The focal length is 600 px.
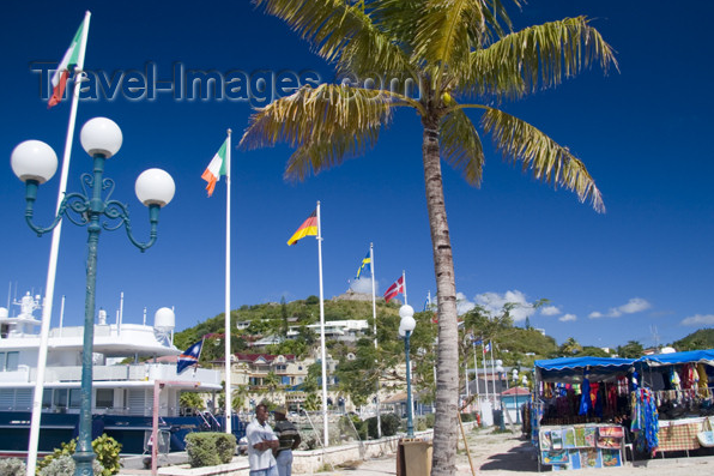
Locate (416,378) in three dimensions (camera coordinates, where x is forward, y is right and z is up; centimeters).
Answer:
(2774, 277, -653)

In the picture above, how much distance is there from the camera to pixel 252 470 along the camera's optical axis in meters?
7.85

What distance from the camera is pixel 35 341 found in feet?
74.7

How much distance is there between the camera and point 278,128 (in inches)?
306

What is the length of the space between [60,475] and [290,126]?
23.8ft

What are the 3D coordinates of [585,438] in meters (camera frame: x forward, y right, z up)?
(13.69, 5.31, -4.65)

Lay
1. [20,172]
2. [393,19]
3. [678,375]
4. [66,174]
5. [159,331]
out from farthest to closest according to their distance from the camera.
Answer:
[159,331]
[678,375]
[66,174]
[393,19]
[20,172]

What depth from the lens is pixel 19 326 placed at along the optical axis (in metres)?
27.4

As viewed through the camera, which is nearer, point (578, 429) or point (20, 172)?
point (20, 172)

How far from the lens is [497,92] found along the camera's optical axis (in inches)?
347

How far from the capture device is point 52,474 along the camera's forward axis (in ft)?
33.5

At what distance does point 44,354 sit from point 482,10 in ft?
33.6

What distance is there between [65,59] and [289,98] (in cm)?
796

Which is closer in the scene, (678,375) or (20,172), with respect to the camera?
(20,172)

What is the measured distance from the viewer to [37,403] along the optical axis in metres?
11.7

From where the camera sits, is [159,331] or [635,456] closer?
[635,456]

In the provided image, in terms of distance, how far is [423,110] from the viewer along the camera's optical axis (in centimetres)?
823

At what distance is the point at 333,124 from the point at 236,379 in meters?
76.7

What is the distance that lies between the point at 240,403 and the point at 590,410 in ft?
155

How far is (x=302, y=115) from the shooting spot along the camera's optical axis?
7.62 m

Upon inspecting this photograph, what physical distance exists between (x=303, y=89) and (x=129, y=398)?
56.0ft

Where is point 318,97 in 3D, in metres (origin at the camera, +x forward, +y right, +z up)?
(7.57, -0.49, 1.77)

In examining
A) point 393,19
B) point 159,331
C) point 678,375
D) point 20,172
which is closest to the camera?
point 20,172
